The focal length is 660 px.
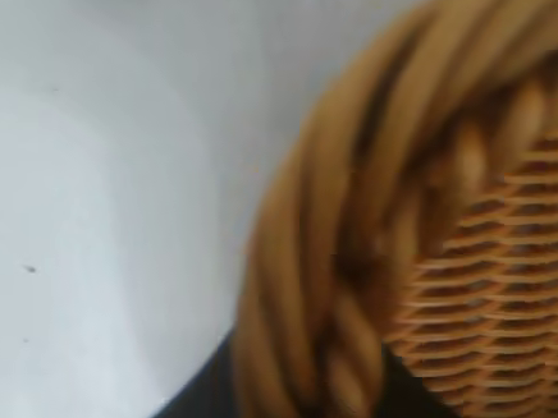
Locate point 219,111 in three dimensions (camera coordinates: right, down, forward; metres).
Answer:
(-0.014, -0.022, 0.153)

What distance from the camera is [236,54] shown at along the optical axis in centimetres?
14.9

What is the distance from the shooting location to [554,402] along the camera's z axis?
6.61 inches

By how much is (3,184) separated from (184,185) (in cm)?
3.9

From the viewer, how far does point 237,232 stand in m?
0.165

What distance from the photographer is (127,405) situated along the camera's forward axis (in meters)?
0.175

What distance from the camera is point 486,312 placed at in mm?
157

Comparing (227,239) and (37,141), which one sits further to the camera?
(227,239)

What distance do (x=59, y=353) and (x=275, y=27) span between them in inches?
3.70

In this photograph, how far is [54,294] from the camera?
158 mm

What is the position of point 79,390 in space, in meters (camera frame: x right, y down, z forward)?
(-0.050, 0.046, 0.170)

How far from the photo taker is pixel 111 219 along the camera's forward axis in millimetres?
155

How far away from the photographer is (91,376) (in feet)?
0.555

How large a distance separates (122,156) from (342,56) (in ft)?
0.183

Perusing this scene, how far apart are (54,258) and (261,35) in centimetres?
7.0

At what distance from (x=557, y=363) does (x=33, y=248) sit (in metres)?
0.130

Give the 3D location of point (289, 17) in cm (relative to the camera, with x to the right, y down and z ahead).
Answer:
(0.2, -4.3, 14.9)

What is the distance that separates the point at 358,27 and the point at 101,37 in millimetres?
57

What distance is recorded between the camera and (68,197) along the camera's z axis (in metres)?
0.151
